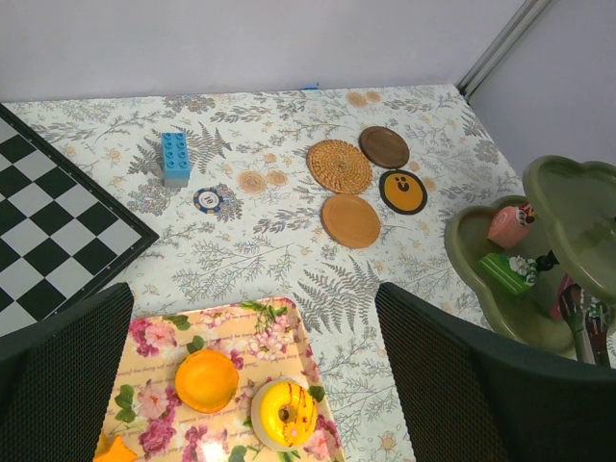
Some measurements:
If the hand keeps moving straight where it points, how far until the fingertips are level with the yellow pastry at (284, 404)? Say it as you would aloud.
Six centimetres

Align with the yellow pastry at (284, 404): left or right?
Right

